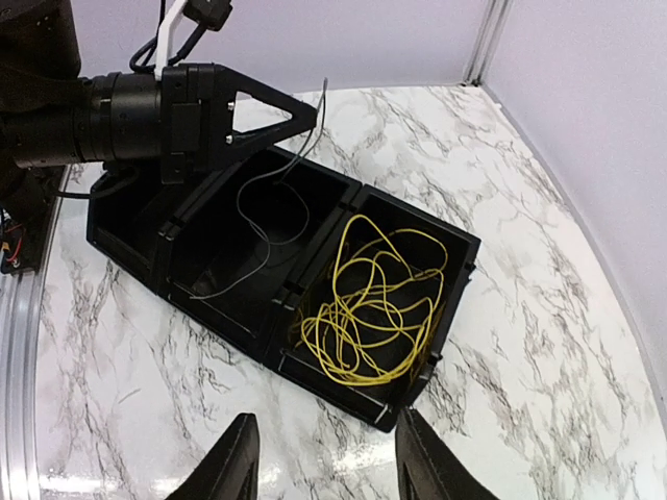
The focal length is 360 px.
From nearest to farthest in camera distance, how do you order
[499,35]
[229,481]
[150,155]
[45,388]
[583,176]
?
1. [229,481]
2. [150,155]
3. [45,388]
4. [583,176]
5. [499,35]

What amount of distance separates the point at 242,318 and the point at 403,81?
533 mm

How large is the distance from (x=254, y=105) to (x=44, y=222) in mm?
347

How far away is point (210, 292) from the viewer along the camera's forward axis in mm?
344

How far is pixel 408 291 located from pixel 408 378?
0.358ft

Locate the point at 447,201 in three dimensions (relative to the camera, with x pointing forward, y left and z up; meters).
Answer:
(0.426, -0.152, 0.057)

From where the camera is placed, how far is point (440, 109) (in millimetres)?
527

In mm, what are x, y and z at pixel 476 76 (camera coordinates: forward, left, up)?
(614, -300, 338)

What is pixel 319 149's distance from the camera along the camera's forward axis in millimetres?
461

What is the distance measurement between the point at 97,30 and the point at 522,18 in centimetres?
68.8

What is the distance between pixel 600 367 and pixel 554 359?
0.07 m

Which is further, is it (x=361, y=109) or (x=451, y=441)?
(x=361, y=109)

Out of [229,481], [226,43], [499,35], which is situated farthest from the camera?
[499,35]

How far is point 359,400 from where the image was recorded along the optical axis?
0.26 m

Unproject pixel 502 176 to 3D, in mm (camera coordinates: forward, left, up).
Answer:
(459, -251, 100)

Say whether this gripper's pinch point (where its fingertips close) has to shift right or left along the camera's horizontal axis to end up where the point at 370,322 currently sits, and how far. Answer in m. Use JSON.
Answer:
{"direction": "right", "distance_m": 0.042}

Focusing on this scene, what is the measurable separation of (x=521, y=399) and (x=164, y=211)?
0.44m

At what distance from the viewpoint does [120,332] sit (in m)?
0.32

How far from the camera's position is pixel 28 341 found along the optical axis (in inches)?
11.79

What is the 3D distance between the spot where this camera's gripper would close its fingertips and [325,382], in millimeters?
181

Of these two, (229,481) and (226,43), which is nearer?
(229,481)

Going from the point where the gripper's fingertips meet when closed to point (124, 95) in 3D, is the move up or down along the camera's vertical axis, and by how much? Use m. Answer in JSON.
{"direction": "up", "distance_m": 0.139}

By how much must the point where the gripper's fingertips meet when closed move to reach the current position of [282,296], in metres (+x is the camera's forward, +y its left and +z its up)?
(0.172, 0.033, 0.015)

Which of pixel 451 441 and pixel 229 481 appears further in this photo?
pixel 451 441

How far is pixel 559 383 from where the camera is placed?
1.011 ft

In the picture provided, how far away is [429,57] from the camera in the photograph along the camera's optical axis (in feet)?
1.92

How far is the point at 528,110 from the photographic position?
1.696 ft
